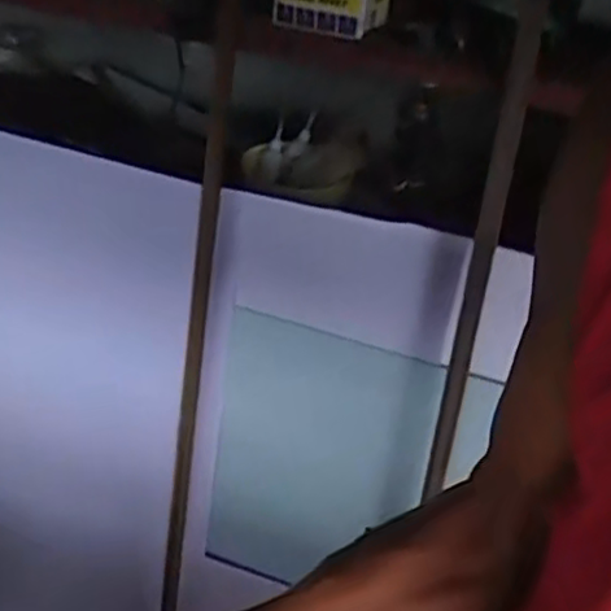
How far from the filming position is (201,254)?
1074mm

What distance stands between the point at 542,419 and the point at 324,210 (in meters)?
0.66

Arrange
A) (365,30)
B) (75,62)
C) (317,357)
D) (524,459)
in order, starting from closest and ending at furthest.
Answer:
(524,459), (365,30), (317,357), (75,62)

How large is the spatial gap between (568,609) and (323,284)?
29.33 inches

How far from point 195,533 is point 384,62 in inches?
28.38

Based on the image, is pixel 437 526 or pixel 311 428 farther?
pixel 311 428

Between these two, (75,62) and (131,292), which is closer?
(131,292)

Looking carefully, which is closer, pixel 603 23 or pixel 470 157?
pixel 603 23

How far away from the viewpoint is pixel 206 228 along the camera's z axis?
1079 millimetres

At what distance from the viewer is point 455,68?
912mm

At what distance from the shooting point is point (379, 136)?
1172mm

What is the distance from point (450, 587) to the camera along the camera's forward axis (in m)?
0.44

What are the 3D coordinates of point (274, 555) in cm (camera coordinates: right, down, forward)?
(-4.5, 36.3, 120.7)

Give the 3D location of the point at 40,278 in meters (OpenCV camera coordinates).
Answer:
(-0.411, -0.042, 1.280)

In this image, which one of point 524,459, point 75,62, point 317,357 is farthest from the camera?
point 75,62

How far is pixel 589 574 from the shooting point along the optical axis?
30.2 cm

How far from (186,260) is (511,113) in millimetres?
578

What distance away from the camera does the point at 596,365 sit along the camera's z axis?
30.5 cm

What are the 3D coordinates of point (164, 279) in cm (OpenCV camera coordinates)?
(-22.3, -4.1, 130.2)

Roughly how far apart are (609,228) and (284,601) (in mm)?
261

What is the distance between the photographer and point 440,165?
1.15 meters

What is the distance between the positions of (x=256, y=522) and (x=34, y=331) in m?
0.48

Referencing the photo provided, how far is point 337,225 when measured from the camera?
1001 millimetres
